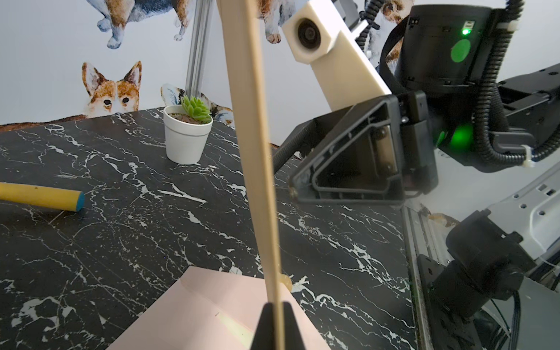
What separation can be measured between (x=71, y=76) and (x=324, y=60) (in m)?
0.561

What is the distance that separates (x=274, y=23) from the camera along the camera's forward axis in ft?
2.200

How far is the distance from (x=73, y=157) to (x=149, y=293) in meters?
0.280

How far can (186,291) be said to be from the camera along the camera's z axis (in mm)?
276

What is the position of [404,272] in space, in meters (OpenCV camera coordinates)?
(0.226, 0.166, 0.441)

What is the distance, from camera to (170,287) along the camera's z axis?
0.906ft

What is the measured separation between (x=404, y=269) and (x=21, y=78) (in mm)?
748

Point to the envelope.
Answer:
(255,116)

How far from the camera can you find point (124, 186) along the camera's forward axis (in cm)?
37.9

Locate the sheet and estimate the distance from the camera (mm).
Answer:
(202, 327), 251 mm

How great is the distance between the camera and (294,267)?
365 mm

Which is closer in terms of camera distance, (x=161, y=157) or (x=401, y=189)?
(x=401, y=189)

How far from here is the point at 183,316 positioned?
25.3 centimetres

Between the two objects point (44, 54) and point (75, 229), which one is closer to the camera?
point (75, 229)

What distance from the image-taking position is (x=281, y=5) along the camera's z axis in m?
0.649

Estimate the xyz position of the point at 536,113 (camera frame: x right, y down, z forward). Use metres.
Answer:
(0.213, -0.048, 0.203)

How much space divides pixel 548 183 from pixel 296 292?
35.2 centimetres

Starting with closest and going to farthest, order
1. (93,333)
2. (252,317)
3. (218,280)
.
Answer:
1. (93,333)
2. (252,317)
3. (218,280)

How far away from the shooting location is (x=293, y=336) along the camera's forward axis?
0.074m
